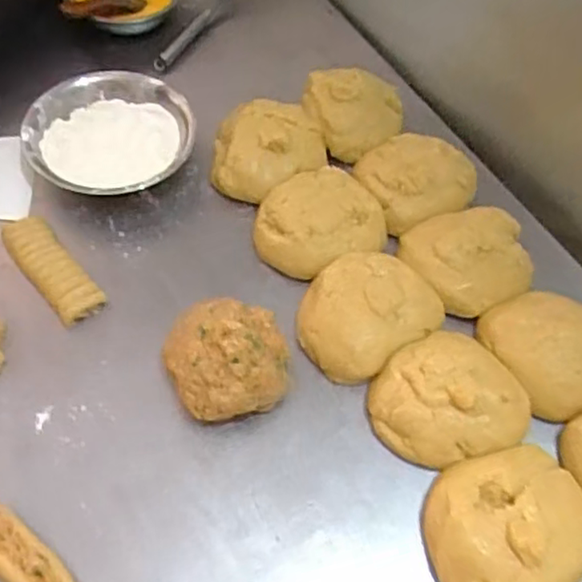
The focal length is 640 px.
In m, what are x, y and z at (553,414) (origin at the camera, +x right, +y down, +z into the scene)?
(0.262, 0.123, 0.634)

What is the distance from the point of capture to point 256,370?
1.928 ft

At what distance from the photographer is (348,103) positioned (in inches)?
31.12

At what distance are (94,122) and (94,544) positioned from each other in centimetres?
48.5

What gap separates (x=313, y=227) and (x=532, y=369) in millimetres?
268

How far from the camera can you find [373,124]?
79.7 cm

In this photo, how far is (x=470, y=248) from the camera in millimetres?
689

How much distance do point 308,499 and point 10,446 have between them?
0.918 feet

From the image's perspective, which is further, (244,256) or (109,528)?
(244,256)

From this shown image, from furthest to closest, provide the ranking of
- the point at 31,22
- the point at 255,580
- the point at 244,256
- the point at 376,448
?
the point at 31,22 → the point at 244,256 → the point at 376,448 → the point at 255,580

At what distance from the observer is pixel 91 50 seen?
905 mm

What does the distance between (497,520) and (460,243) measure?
0.288 m

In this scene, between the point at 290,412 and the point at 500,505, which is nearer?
the point at 500,505

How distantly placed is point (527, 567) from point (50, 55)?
2.774 feet

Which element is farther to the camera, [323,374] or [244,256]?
[244,256]

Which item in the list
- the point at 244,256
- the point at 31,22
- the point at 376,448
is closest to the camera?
the point at 376,448

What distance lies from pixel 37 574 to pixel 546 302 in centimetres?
53.9

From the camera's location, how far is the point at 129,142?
77.0 cm

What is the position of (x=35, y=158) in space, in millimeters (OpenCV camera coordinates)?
(-287, -149, 725)

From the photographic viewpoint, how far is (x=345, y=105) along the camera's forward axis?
0.788 m

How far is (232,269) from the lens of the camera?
2.336 ft

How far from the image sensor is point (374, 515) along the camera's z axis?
0.592 m

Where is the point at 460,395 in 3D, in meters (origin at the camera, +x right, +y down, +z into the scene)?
(0.159, 0.098, 0.595)
